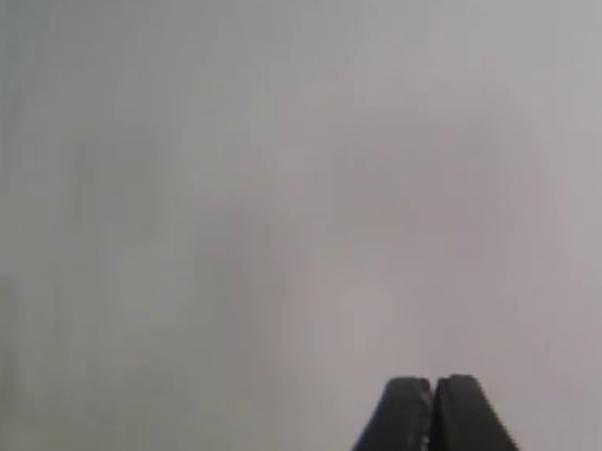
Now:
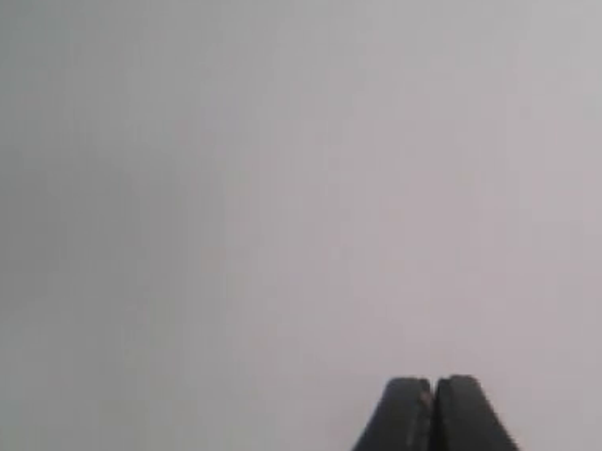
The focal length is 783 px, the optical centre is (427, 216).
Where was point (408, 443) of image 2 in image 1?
on the gripper
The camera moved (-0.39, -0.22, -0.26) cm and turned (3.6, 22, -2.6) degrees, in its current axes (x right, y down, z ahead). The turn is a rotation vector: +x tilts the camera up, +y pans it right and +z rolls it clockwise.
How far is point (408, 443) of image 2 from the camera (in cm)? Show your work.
In image 1: it moves with the camera, so can't triangulate
Estimated depth ≈ 9.4 cm
